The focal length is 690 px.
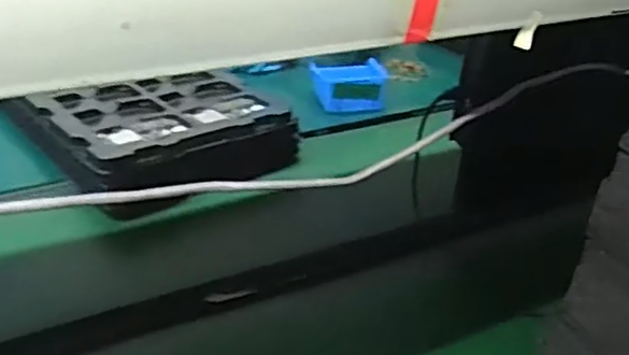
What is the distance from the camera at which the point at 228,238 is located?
43.91 inches

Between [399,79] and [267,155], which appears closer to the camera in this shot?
[267,155]

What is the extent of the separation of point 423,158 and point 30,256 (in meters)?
0.590

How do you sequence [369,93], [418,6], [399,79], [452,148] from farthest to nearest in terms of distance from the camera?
[399,79]
[369,93]
[452,148]
[418,6]

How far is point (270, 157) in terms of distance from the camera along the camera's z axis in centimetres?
108.5

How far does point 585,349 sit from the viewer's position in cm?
53.2

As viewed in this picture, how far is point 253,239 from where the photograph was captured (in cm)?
111.7

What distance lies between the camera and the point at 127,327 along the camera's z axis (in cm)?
80.4

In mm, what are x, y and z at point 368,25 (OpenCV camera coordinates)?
(28, -78, 355)

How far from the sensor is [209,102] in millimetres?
1152

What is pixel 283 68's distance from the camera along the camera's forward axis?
1.424 metres

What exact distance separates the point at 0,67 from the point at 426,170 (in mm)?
750

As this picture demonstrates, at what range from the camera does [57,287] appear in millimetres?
1053

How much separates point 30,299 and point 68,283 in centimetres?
5.6

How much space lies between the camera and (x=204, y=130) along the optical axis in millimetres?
1035

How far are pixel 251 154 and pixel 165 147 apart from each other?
136mm

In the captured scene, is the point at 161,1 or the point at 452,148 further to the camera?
the point at 452,148

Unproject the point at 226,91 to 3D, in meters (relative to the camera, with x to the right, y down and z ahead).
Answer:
(-0.149, -0.145, 1.181)

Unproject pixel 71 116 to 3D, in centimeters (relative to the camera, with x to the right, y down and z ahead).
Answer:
(-37.1, -9.3, 106.9)

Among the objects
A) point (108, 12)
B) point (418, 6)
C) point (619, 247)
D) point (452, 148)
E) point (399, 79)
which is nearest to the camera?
point (108, 12)

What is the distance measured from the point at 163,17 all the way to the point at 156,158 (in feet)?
2.256

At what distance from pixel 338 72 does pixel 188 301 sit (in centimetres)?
61.5
